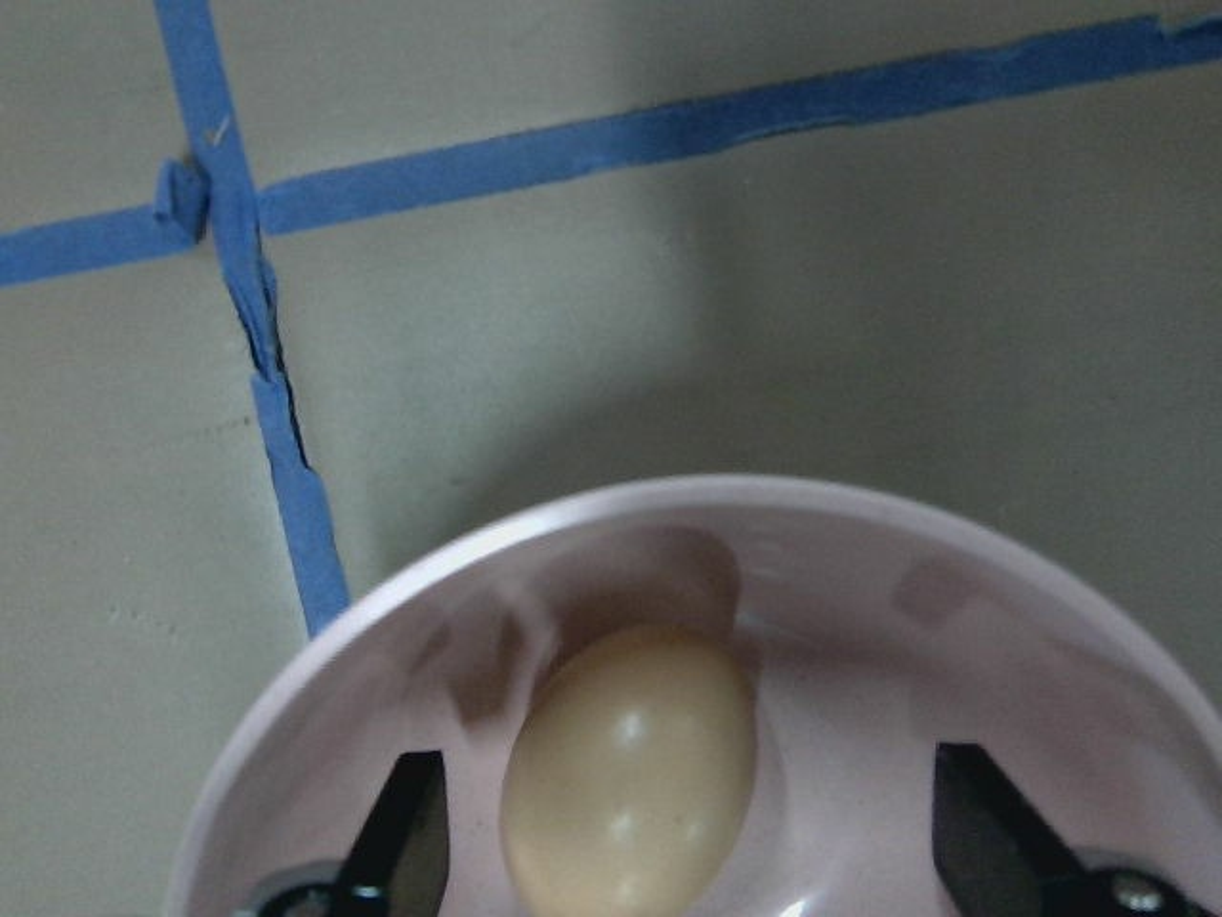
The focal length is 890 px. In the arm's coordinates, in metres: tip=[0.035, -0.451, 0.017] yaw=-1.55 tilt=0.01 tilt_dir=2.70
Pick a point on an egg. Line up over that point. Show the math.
Egg: pixel (631, 778)
Spot straight below the gripper: (684, 779)
Error right in the picture ~ -0.010 m
Error up in the picture ~ 0.008 m
Picture right, in the arm's axes = (cos(yaw), sin(yaw)) = (cos(-1.55), sin(-1.55)) = (0.021, -1.000)
Picture up, in the arm's axes = (-sin(yaw), cos(yaw)) = (1.000, 0.021)
Move = error right * picture right + error up * picture up = -0.010 * (0.021, -1.000) + 0.008 * (1.000, 0.021) = (0.008, 0.010) m
New position = tip + move = (0.035, -0.451) + (0.008, 0.010) = (0.043, -0.441) m
Distance to move = sqrt(0.008**2 + 0.010**2) = 0.013 m
Lined up to begin with (within 0.02 m)? 0.013 < 0.02, so yes
